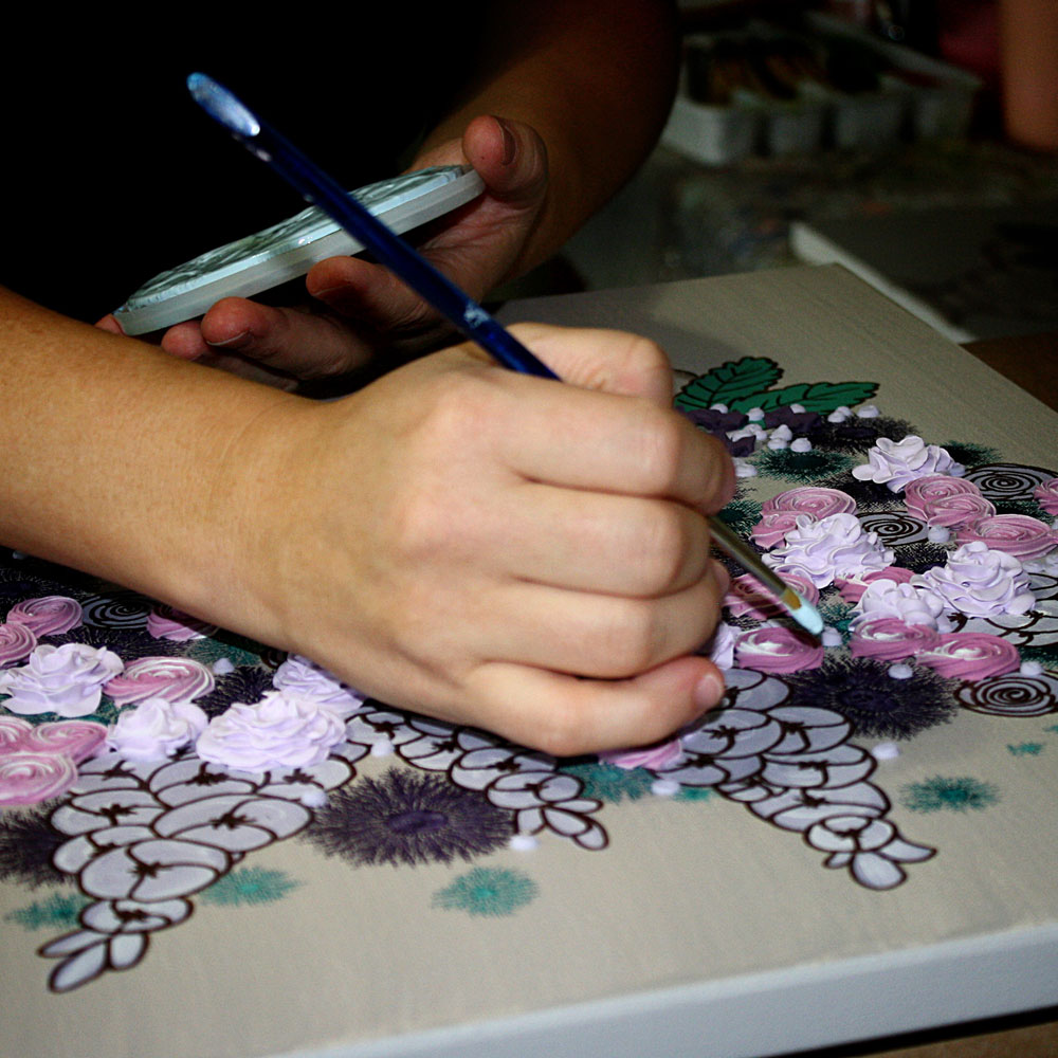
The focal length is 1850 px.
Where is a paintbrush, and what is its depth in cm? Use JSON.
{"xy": [431, 285], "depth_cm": 34.7}
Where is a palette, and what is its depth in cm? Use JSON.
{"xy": [292, 248], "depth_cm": 44.0}
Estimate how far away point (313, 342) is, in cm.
51.1
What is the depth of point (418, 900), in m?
0.336
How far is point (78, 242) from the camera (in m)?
0.587
